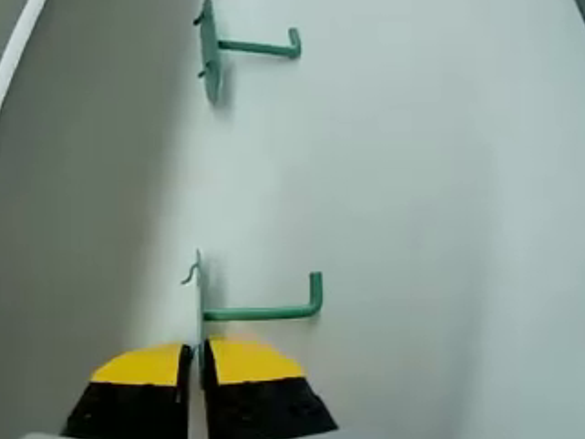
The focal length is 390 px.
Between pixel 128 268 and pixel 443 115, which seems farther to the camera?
pixel 443 115

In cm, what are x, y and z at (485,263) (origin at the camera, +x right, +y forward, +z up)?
(8.3, 14.8, -2.1)

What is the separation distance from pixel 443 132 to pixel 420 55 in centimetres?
3.8

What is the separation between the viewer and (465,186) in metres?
0.153

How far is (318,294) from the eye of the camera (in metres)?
0.136

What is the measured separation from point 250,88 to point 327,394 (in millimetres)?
121

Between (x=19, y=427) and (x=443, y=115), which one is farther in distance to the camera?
(x=443, y=115)

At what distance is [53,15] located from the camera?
0.142 metres

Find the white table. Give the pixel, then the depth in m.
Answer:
(421, 137), 0.154 m

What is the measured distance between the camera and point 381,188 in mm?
148

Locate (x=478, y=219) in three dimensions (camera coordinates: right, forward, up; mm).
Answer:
(80, 151, -3)

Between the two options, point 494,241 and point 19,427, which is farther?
point 494,241

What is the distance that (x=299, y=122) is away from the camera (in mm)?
148

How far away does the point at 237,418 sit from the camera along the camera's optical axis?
0.071 metres

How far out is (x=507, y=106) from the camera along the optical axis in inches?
6.49

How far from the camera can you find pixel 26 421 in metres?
0.110

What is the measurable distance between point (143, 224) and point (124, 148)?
32 mm

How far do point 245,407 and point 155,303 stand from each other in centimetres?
6.7
